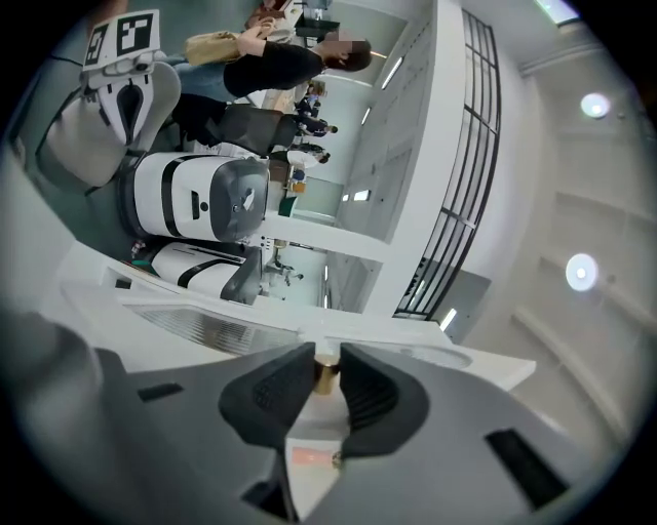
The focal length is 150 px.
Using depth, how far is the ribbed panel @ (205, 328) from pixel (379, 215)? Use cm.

approx. 289.6 cm

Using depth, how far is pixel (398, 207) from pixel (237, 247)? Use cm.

approx. 169.5 cm

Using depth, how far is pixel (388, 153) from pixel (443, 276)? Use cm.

approx. 228.5 cm

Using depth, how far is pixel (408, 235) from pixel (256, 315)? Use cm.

approx. 167.8 cm

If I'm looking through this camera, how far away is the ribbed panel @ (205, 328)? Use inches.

approx. 11.6 in

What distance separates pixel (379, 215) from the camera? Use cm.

approx. 270.9 cm

